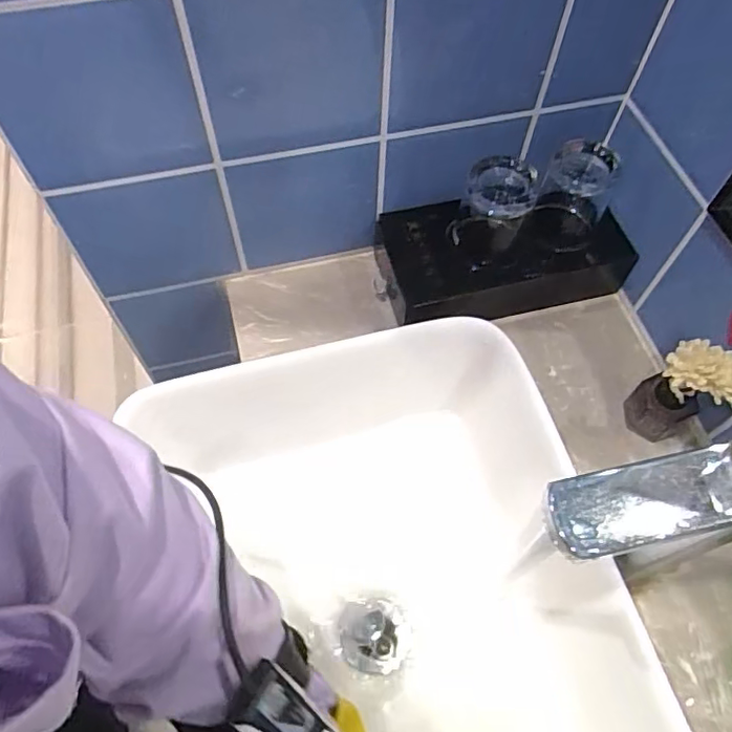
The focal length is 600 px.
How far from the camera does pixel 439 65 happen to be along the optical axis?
73.9 centimetres

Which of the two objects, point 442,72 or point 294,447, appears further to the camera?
point 442,72

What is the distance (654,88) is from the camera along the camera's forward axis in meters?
0.57

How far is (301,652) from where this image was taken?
37.3 cm

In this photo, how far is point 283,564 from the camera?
54.9 centimetres

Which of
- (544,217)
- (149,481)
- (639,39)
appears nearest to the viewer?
(149,481)

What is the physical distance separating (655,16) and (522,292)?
25.9 centimetres

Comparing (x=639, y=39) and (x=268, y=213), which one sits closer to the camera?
(x=639, y=39)

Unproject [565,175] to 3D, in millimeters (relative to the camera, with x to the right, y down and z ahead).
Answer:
(189, -180, 569)

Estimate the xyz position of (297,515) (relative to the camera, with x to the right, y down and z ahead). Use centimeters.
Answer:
(-6.5, 14.2, 57.1)

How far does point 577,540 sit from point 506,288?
0.34 metres

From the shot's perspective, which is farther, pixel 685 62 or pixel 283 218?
pixel 283 218

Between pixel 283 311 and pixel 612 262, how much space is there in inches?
13.36

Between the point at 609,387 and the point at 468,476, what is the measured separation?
6.62 inches

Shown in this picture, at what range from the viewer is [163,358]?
677mm

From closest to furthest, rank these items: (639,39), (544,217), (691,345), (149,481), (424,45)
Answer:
(149,481)
(691,345)
(639,39)
(544,217)
(424,45)

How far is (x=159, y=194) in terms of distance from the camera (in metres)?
0.54

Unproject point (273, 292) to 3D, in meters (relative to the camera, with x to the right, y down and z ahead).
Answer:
(-0.101, -0.080, 0.650)

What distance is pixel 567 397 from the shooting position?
0.59m

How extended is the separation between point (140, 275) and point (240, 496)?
248 millimetres

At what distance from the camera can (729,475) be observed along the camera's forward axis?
0.32m

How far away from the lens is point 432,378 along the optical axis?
582 millimetres

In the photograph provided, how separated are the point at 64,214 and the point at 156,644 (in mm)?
392
